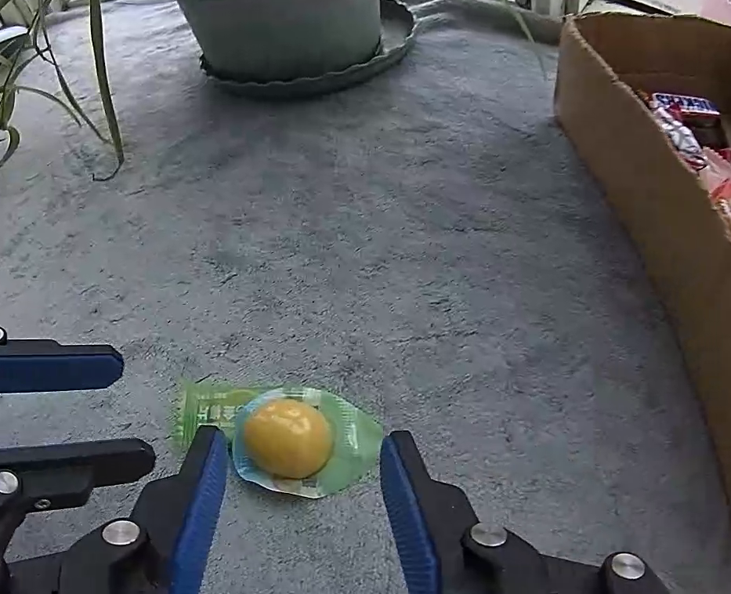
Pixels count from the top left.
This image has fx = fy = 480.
Input: If I'm looking through this camera, how far away is the green snack packet at (206, 409)? Measure in meters. A rough figure will do. Answer in a sentence.
Output: From the lens, the green snack packet at (206, 409) is about 0.16 m away.
Input: If I'm looking through this camera, how far away is the yellow domed jelly cup at (288, 438)? Measure in meters. A rough figure will do. Answer in a sentence.
Output: From the lens, the yellow domed jelly cup at (288, 438) is about 0.15 m away.
Input: If I'm looking through this camera, how far away is pixel (94, 190)? Measure in meters. A rough figure will do. Answer in a sentence.
Output: From the lens, pixel (94, 190) is about 0.26 m away.
Input: If I'm looking through this camera, how far away is the cardboard box at (688, 264)? Measure in meters. A rough figure will do. Answer in a sentence.
Output: From the lens, the cardboard box at (688, 264) is about 0.15 m away.
Input: If I'm looking through this camera, how far away is pixel (522, 157)? Measure in meters. A rough figure will do. Answer in a sentence.
Output: From the lens, pixel (522, 157) is about 0.23 m away.
Input: If I'm looking through this camera, how far away is pixel (344, 386)? Measure in meters. A rough figure will do. Answer in a sentence.
Output: From the lens, pixel (344, 386) is about 0.17 m away.
Input: ok so pixel (410, 361) and pixel (230, 34), which one is further away from the camera in this shot
Answer in a sentence.
Output: Measured from the camera, the farther of pixel (410, 361) and pixel (230, 34) is pixel (230, 34).
Input: Pixel (186, 38) is how far from the camera? Measure in meters. A rough figure will do. Answer in a sentence.
Output: The depth of pixel (186, 38) is 0.37 m.
